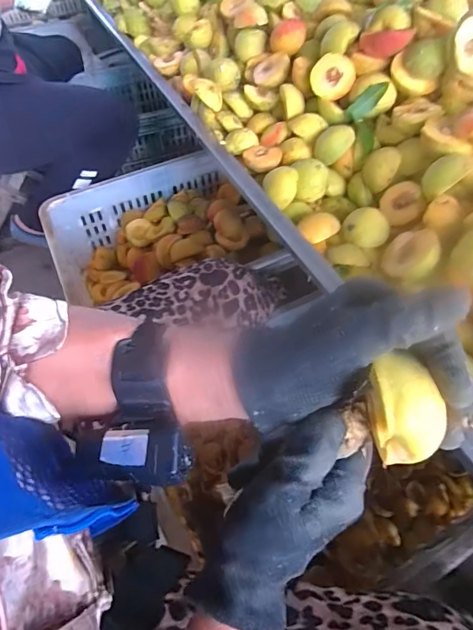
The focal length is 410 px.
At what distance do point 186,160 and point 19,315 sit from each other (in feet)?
2.268

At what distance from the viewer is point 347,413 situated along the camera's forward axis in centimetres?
25.3

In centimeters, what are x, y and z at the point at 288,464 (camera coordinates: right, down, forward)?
(3.0, 8.6, 24.5)

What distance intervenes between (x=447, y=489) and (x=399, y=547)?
0.105 metres

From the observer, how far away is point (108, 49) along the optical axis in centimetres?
135.5

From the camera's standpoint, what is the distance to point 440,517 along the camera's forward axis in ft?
1.835

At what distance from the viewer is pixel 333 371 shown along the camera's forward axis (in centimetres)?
22.8

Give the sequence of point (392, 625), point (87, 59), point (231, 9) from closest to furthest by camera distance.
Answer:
point (392, 625), point (231, 9), point (87, 59)

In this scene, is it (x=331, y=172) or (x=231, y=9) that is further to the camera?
(x=231, y=9)

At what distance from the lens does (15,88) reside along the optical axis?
82.0cm

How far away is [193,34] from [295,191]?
406 millimetres

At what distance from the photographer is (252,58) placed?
0.665m

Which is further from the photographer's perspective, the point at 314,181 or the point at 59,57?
the point at 59,57

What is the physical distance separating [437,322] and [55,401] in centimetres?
23.6

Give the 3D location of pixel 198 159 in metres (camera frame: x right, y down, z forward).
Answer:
(-0.084, -0.343, 0.877)

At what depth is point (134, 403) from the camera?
26.5 centimetres

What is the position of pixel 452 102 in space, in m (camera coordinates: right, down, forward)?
(0.279, -0.277, 0.518)

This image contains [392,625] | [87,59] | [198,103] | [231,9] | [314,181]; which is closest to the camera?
[392,625]

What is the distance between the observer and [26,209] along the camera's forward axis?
40.78 inches

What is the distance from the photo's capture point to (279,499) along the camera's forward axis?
23.9 centimetres

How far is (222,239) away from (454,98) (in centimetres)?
41.1

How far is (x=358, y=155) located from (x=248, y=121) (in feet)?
0.644

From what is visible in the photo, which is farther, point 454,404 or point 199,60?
point 199,60
